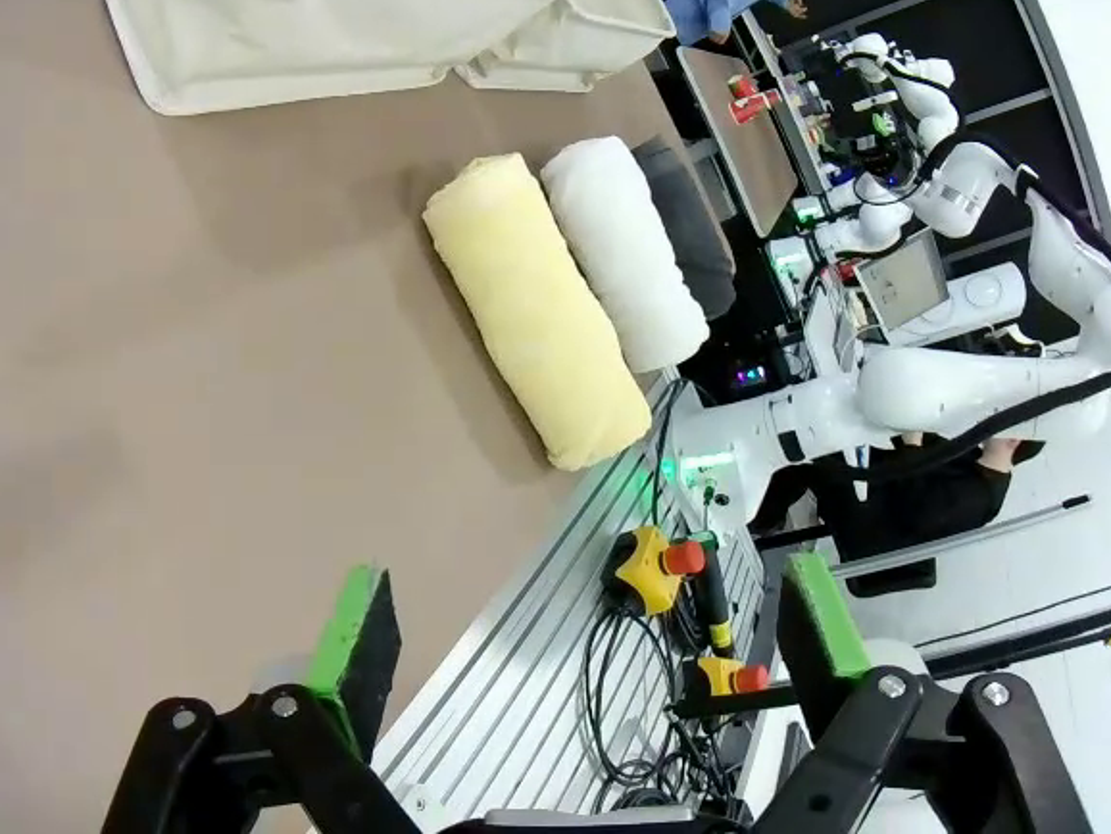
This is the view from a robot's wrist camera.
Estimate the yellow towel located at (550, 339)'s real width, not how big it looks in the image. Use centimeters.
7.4
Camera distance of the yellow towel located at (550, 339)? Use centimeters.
44.3
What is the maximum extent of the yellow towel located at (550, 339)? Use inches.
8.2
